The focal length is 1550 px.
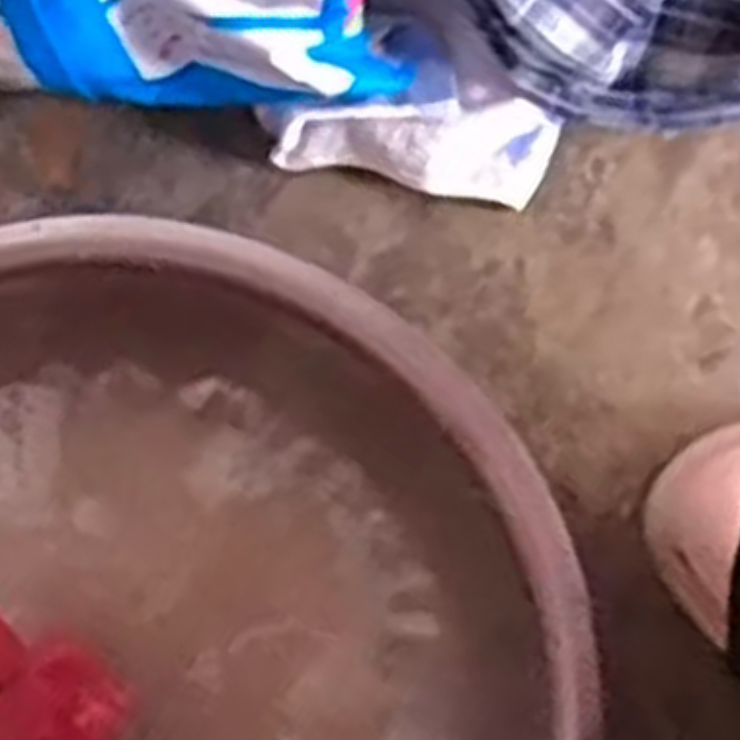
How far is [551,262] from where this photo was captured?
2.335 feet

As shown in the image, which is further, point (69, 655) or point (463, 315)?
point (463, 315)

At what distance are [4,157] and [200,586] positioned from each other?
221 mm

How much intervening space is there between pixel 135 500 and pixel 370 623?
0.11m

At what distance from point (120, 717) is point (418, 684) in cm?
12.1

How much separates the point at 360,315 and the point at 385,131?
12.9cm

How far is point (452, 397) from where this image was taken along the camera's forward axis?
595 mm

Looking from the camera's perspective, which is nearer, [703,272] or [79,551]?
[79,551]

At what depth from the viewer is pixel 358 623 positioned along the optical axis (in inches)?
25.56

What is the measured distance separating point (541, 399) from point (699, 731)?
0.488 ft

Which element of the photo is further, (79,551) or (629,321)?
(629,321)

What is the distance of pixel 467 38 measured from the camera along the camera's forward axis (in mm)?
692

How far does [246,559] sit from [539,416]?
145mm

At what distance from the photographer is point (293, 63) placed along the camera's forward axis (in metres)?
0.62

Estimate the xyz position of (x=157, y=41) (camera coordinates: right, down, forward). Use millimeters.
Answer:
(-92, -142, 659)

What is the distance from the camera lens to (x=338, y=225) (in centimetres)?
70.3

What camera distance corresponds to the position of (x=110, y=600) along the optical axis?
640 millimetres

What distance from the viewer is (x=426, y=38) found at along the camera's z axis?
0.70 meters

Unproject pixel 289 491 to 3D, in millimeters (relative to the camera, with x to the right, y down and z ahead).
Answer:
(-34, 51, 660)

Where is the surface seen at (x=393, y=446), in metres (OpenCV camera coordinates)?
(0.009, 0.031, 0.641)

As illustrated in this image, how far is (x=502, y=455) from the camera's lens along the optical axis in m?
0.59
